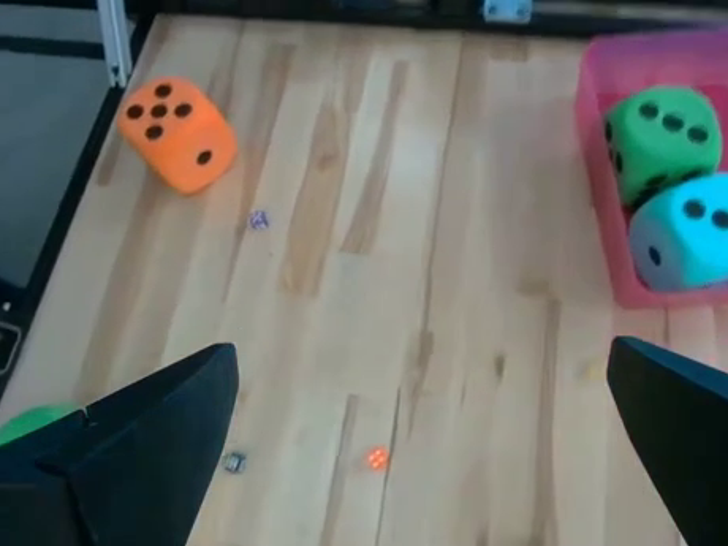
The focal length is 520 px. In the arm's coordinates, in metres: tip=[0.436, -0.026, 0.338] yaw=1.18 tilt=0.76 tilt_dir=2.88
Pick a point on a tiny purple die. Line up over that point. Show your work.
Tiny purple die: pixel (257, 219)
Going straight down, the gripper lands at: (446, 463)
Offset right in the image ≈ -0.177 m
Offset up in the image ≈ 0.229 m
Image right, in the arm's axes = (cos(yaw), sin(yaw)) = (cos(1.18), sin(1.18)) = (0.381, 0.925)
Image up, in the arm's axes = (-sin(yaw), cos(yaw)) = (-0.925, 0.381)
Move = offset right · image right + offset up · image up = -0.177 · (0.381, 0.925) + 0.229 · (-0.925, 0.381) = (-0.279, -0.076) m
Goal = tip + move = (0.436, -0.026) + (-0.279, -0.076) = (0.157, -0.102) m
Distance to move = √((-0.279)² + (-0.076)²) = 0.289 m
Already lined up (within 0.02 m)? 0.289 ≥ 0.02, so no
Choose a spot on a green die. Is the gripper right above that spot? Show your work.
Green die: pixel (662, 125)
Going straight down, the gripper lands at: (446, 463)
Offset right in the image ≈ 0.189 m
Offset up in the image ≈ 0.260 m
Image right, in the arm's axes = (cos(yaw), sin(yaw)) = (cos(1.18), sin(1.18)) = (0.381, 0.925)
Image up, in the arm's axes = (-sin(yaw), cos(yaw)) = (-0.925, 0.381)
Move = offset right · image right + offset up · image up = 0.189 · (0.381, 0.925) + 0.260 · (-0.925, 0.381) = (-0.168, 0.274) m
Goal = tip + move = (0.436, -0.026) + (-0.168, 0.274) = (0.268, 0.248) m
Distance to move = √((-0.168)² + 0.274²) = 0.321 m
Lined up (within 0.02 m)? 0.321 ≥ 0.02, so no
